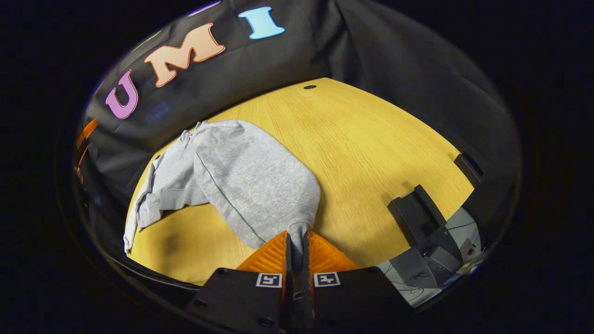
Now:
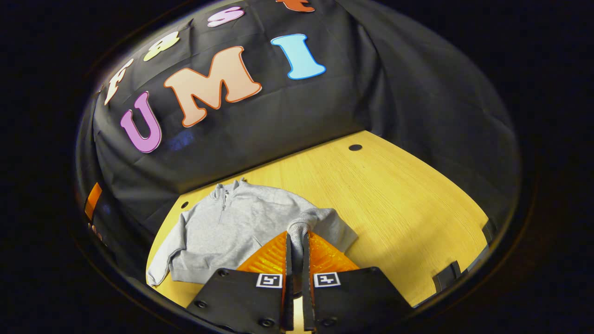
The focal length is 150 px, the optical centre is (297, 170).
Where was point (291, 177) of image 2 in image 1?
[244, 114]
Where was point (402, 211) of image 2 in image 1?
[335, 127]
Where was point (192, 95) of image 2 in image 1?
[165, 63]
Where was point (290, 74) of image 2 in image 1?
[252, 35]
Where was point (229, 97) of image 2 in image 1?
[196, 58]
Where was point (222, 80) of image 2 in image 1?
[191, 48]
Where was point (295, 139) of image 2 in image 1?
[253, 86]
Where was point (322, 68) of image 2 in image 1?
[282, 29]
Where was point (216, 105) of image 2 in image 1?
[185, 66]
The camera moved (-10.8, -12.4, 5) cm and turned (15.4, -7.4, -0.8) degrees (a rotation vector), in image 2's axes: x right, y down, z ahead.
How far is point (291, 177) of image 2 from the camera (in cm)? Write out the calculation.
Match in image 1: (244, 114)
Lens distortion: too large to triangulate
Depth ≈ 51.7 cm
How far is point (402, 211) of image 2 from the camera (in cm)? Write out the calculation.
Match in image 1: (335, 127)
Lens distortion: too large to triangulate
Depth ≈ 26.1 cm
